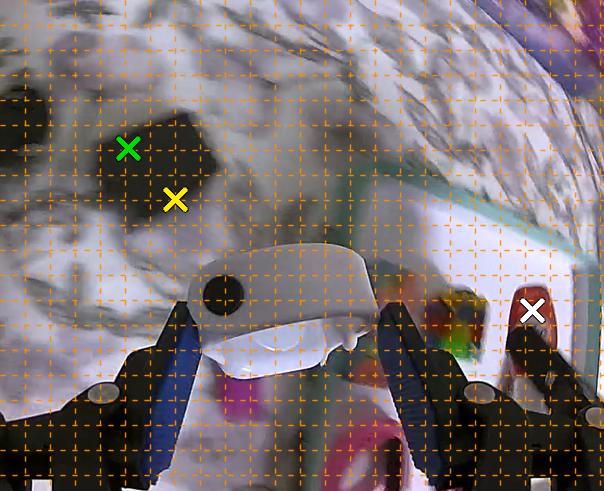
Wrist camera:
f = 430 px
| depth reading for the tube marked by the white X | 7.5 inches |
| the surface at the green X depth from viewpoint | 6.7 inches |
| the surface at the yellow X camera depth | 7.0 inches |
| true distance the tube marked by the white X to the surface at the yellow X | 7.0 inches |
